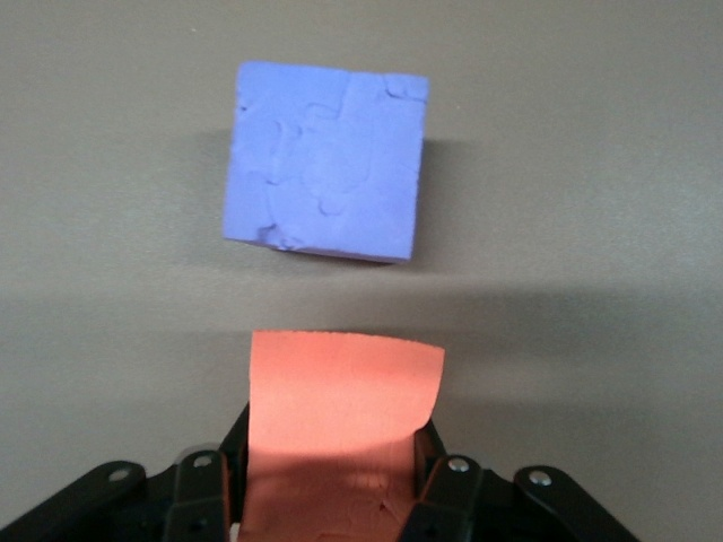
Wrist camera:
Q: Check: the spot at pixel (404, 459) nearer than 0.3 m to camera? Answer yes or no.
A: yes
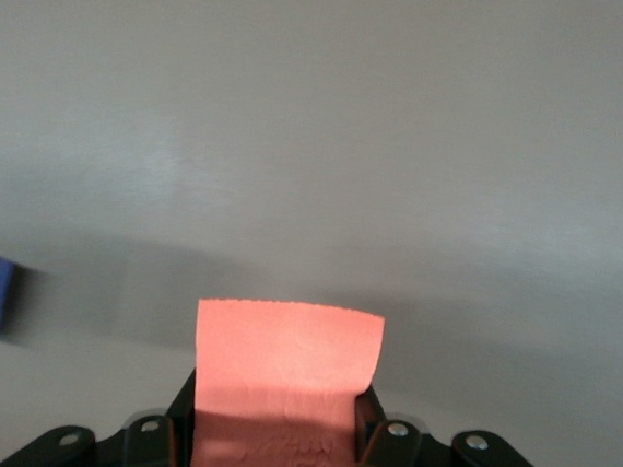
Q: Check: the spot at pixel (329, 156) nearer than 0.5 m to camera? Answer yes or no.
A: yes
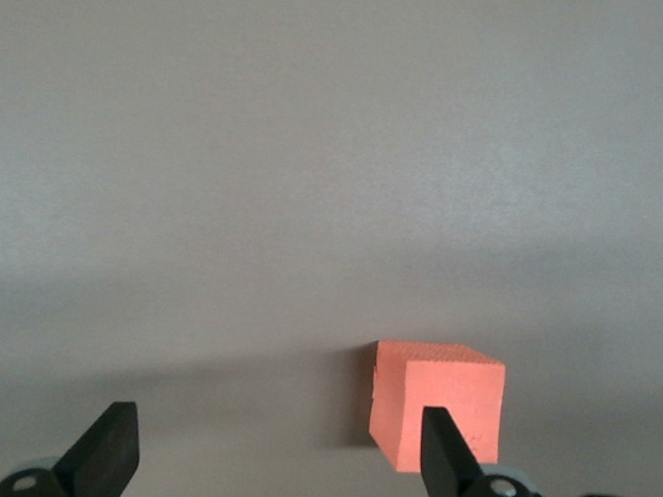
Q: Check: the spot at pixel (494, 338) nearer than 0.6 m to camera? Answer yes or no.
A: yes
